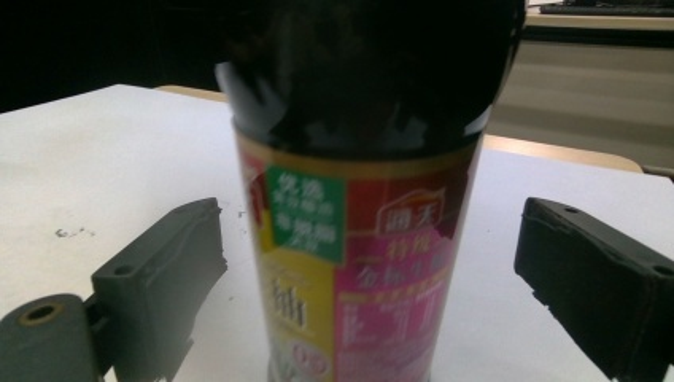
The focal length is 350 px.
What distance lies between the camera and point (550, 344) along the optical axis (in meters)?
0.184

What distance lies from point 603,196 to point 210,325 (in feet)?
1.152

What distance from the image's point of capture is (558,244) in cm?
7.8

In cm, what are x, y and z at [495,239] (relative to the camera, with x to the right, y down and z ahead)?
(12.0, 3.7, 26.0)

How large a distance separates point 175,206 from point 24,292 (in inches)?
4.40

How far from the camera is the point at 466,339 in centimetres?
18.7

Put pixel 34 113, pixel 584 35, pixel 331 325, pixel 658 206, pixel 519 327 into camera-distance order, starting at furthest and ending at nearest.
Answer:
1. pixel 584 35
2. pixel 34 113
3. pixel 658 206
4. pixel 519 327
5. pixel 331 325

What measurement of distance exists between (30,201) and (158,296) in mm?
335

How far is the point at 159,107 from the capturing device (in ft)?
1.752

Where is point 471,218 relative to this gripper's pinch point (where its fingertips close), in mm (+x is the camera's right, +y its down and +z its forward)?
(102, 17, 170)

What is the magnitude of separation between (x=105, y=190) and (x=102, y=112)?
0.265 m

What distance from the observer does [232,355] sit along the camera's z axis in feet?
0.579

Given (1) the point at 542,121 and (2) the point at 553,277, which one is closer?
(2) the point at 553,277

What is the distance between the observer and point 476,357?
17.8cm

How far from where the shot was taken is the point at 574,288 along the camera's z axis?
0.244 feet

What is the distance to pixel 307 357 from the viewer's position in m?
0.095

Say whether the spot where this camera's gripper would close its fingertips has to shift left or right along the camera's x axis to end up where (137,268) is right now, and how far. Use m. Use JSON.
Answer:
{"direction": "left", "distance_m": 0.043}

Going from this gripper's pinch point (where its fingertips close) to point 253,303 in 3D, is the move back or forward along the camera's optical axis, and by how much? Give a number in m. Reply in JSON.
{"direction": "forward", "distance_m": 0.094}

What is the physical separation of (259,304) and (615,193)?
340 millimetres

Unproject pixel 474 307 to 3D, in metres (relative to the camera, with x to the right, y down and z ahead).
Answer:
(0.082, 0.070, 0.205)

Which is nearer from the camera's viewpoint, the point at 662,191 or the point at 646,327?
the point at 646,327

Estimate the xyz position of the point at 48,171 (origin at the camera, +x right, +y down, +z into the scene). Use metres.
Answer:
(-0.293, -0.020, 0.349)

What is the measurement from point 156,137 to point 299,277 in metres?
0.414

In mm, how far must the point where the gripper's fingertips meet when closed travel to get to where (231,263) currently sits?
153

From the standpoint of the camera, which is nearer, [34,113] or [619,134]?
[34,113]

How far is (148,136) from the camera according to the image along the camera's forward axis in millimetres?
433

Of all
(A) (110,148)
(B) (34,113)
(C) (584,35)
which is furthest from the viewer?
(C) (584,35)
